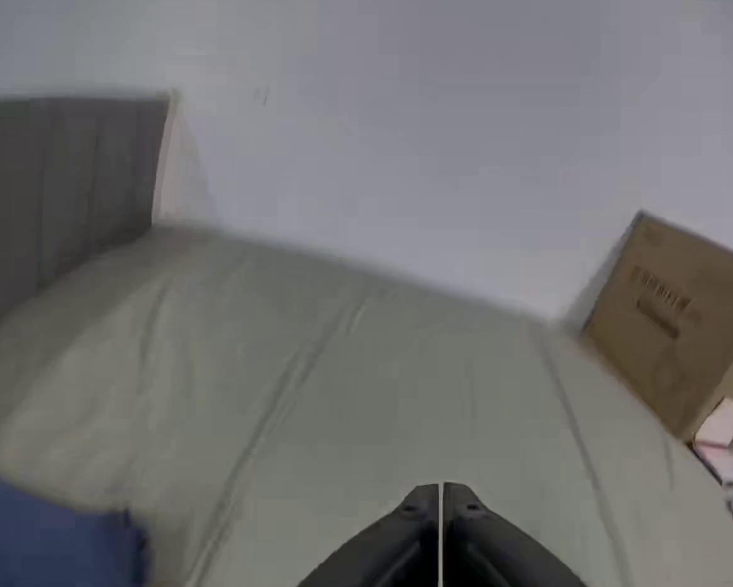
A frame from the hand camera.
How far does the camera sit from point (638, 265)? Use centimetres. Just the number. 94.9
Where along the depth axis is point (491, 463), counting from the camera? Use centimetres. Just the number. 43.8
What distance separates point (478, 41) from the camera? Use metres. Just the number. 0.823
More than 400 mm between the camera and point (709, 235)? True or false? True
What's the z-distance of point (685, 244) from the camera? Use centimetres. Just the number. 75.8
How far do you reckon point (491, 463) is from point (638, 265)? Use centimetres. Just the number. 94.7
